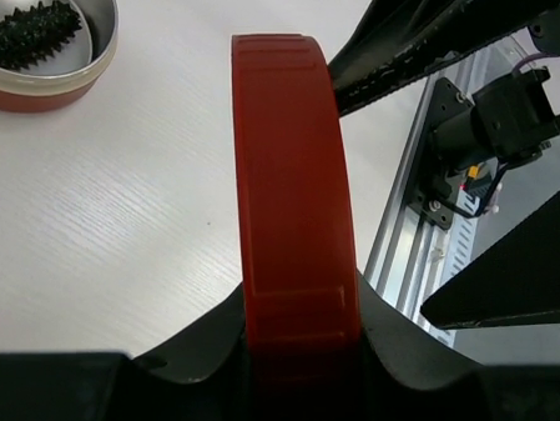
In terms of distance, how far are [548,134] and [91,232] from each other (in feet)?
1.308

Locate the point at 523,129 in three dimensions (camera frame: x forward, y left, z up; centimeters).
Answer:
(44.9, -23.1, 7.7)

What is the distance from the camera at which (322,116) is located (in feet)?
0.294

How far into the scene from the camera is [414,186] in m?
0.523

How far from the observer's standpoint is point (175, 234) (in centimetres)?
36.5

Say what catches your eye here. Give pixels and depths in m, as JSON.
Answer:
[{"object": "black spiky food", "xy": [25, 33], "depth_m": 0.310}, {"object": "red round lunch box lid", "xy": [289, 220], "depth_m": 0.083}, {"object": "open round tin", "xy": [84, 76], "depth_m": 0.309}]

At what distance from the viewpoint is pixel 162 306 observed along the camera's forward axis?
347 millimetres

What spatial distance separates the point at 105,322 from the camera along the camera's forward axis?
12.71 inches

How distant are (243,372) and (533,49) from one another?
2.765 ft

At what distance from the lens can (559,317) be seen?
0.467ft

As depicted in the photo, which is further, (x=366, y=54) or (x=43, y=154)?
(x=43, y=154)

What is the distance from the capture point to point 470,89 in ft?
2.125

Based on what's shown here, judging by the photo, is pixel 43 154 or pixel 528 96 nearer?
pixel 43 154

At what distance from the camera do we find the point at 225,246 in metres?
0.386

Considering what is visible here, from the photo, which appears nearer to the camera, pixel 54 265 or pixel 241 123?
pixel 241 123

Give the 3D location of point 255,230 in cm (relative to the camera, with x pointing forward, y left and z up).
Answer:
(8.3, 0.4, -0.3)

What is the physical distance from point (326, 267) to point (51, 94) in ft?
0.903

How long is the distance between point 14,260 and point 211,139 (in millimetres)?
171
